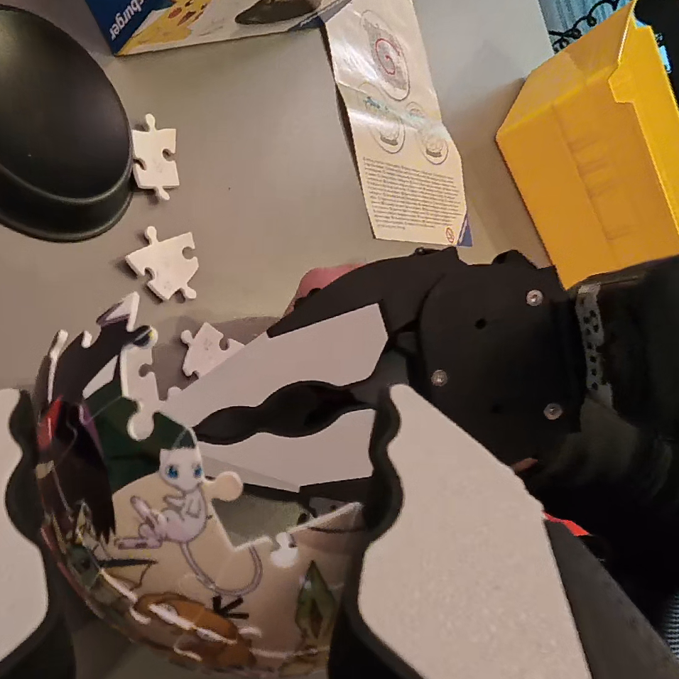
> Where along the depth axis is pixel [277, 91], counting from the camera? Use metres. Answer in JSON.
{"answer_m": 0.352}
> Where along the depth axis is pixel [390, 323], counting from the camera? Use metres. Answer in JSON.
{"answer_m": 0.215}
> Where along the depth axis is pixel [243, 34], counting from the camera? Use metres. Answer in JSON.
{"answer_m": 0.330}
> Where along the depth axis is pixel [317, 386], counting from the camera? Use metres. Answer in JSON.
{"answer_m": 0.229}
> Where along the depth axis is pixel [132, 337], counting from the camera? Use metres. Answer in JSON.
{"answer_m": 0.125}
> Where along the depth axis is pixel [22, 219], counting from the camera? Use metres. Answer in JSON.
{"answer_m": 0.193}
